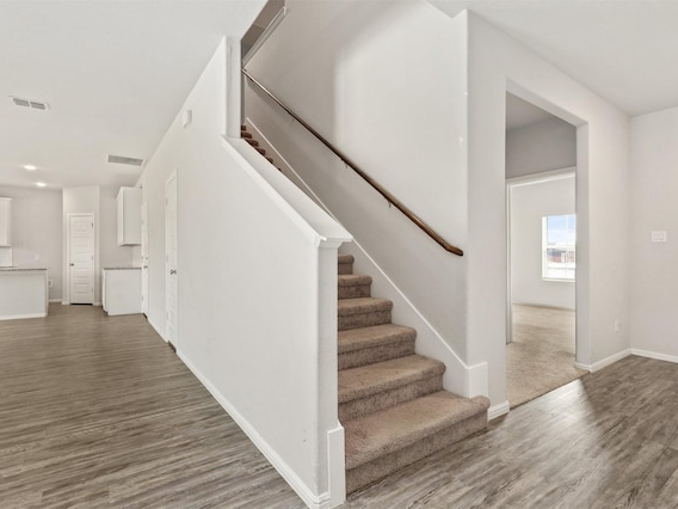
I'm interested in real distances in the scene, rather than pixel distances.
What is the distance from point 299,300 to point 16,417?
2.47 m

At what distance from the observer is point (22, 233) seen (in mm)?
8454

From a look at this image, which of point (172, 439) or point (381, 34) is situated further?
point (381, 34)

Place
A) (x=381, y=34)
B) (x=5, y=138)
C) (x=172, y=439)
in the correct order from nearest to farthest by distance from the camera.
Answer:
(x=172, y=439)
(x=381, y=34)
(x=5, y=138)

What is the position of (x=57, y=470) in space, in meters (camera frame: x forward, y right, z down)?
(2.04, -1.54, 1.18)

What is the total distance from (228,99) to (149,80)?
109 centimetres

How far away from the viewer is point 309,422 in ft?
5.77

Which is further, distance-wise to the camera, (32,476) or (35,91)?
(35,91)

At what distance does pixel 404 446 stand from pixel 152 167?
5.66 meters

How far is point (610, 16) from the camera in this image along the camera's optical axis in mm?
2522

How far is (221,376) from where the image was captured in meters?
2.91

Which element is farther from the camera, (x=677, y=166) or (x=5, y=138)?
(x=5, y=138)

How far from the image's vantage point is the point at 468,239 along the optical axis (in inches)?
98.3

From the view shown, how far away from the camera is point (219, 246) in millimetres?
2906

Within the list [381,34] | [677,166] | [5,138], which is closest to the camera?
[381,34]

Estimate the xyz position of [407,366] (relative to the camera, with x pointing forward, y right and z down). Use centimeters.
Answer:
(262, 48, 78)

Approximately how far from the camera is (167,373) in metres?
3.63

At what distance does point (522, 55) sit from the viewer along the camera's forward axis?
2.88 metres

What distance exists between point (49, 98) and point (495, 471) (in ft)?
16.3

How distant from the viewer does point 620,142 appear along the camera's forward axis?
4.09 m

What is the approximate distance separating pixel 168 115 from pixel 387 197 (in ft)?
9.48

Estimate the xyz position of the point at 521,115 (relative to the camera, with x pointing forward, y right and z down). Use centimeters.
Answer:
(433, 211, -161)

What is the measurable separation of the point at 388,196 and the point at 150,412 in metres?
2.43
